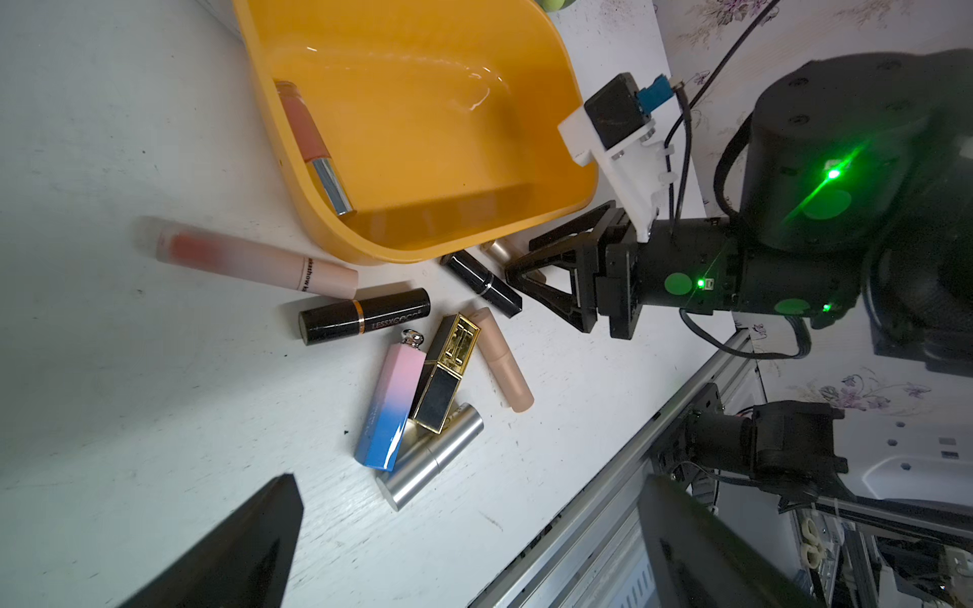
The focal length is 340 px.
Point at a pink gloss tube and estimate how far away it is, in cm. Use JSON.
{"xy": [194, 248], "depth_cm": 16.5}
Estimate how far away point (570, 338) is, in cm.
34.1
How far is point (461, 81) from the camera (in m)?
0.296
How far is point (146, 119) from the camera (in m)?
0.171
